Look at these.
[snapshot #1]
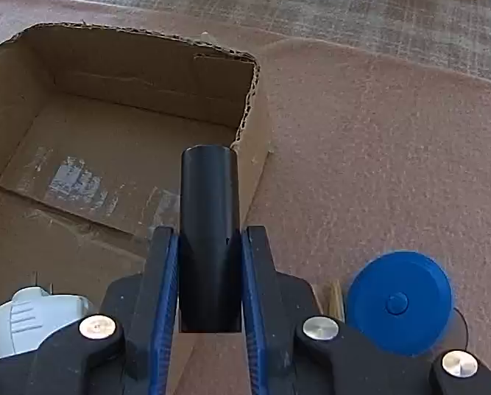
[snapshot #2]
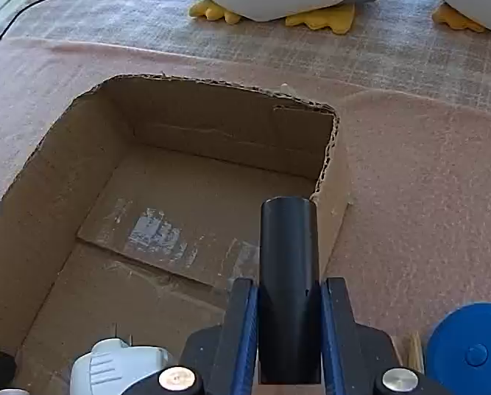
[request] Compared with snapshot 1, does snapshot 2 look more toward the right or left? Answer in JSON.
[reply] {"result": "left"}
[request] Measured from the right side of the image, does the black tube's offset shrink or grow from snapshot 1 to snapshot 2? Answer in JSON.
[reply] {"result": "shrink"}
